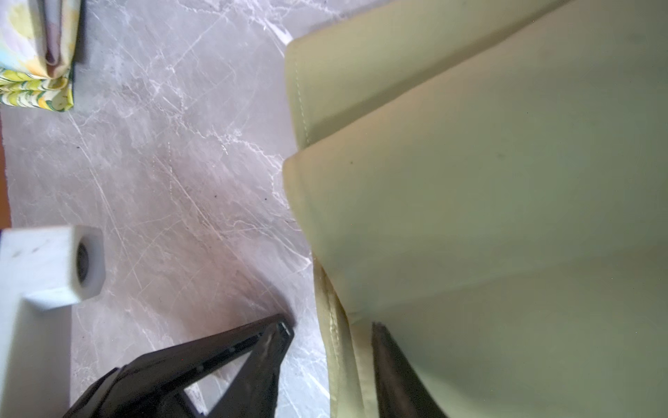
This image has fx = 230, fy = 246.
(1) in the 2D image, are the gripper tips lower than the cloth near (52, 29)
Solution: yes
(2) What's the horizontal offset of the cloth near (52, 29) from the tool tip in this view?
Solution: left 22.6 centimeters
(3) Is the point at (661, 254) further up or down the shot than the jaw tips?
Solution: up
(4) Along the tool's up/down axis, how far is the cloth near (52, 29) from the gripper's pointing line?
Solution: up 12.2 centimeters
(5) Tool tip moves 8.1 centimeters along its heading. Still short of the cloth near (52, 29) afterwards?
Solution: yes
